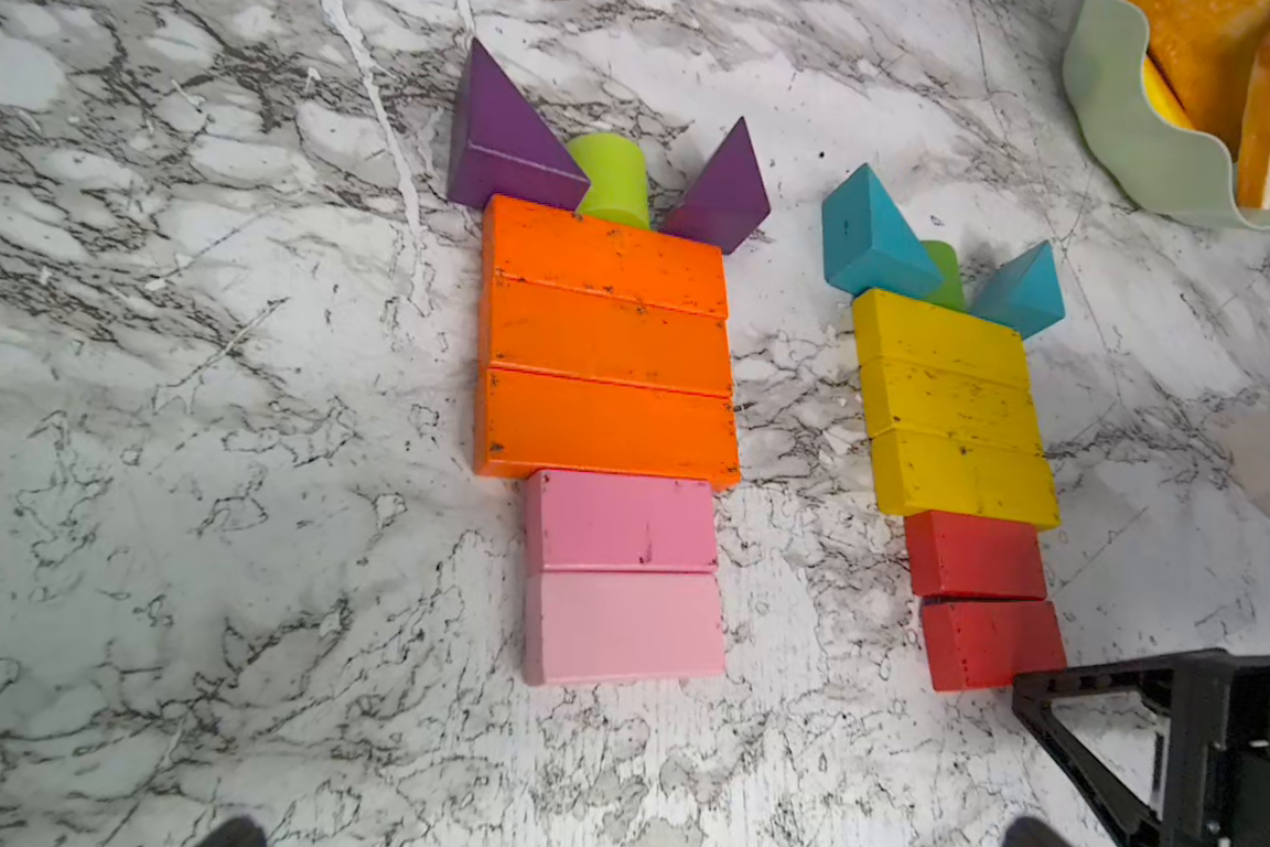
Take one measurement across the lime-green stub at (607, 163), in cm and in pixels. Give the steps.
Real span: about 3.1 cm
Endpoints: (604, 132), (614, 221)
Span in the image = sqrt((614 - 604)^2 + (221 - 132)^2) = 90 px
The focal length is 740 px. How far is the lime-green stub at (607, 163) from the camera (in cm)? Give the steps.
Depth = focal length * real span / span in the image = 740 * 3.1 / 90 = 25.5 cm
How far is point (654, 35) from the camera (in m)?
0.315
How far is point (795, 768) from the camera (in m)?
0.244
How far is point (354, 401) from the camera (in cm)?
21.6
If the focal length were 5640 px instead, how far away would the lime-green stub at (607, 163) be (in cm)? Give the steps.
Depth = focal length * real span / span in the image = 5640 * 3.1 / 90 = 194.3 cm
